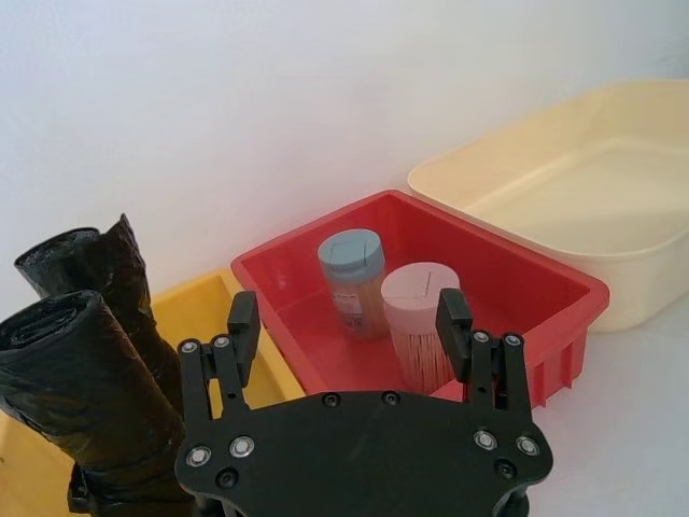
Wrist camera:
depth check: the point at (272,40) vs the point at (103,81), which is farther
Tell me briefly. Looks like the point at (272,40).
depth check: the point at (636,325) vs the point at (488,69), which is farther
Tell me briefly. Looks like the point at (488,69).
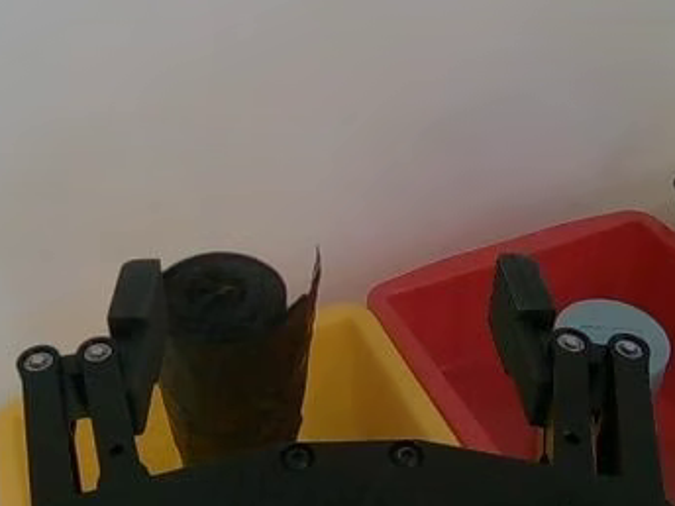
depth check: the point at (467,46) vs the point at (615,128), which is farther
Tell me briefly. Looks like the point at (615,128).
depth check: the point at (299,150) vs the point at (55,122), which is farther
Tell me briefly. Looks like the point at (299,150).
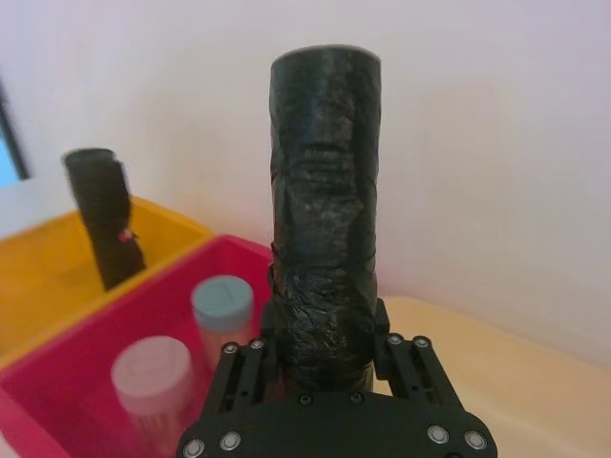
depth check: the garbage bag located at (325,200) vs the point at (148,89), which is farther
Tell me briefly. Looks like the point at (148,89).
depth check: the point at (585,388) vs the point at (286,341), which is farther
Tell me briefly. Looks like the point at (585,388).
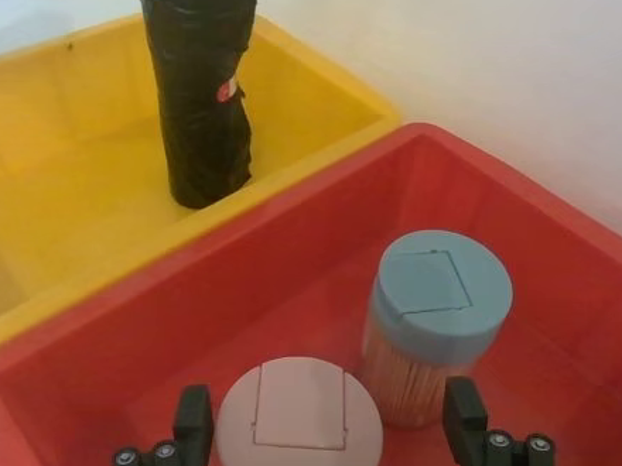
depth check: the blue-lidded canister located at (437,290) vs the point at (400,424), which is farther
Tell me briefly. Looks like the point at (400,424).
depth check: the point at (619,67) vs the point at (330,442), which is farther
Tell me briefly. Looks like the point at (619,67).
